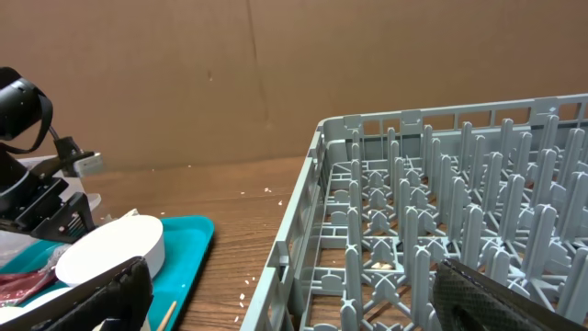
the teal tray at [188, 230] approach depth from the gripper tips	0.30 metres
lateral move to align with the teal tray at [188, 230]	0.16 metres to the left
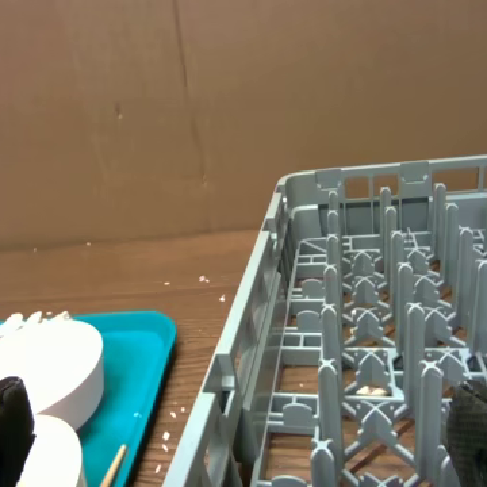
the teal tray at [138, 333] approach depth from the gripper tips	0.30 metres
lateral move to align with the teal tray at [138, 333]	0.10 metres to the left
